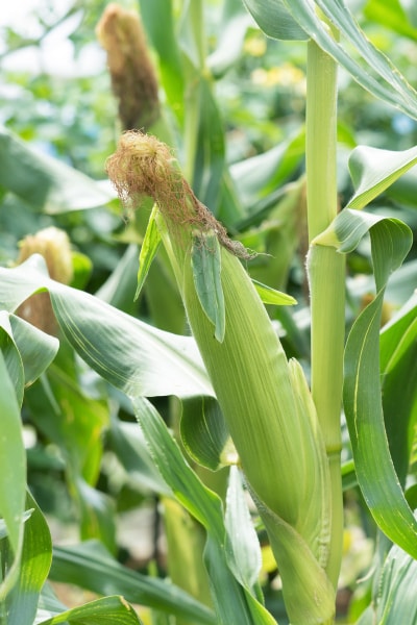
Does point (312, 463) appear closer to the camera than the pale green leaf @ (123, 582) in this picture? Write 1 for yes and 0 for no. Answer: 1
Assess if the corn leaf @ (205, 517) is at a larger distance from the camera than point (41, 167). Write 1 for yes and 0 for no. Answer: 0
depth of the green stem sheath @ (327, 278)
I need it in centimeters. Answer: approx. 93.4 cm
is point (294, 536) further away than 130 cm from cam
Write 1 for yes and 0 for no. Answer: 0
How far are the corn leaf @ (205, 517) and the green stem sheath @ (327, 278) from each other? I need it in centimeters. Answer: approx. 19.3 cm
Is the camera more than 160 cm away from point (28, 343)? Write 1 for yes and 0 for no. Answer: 0
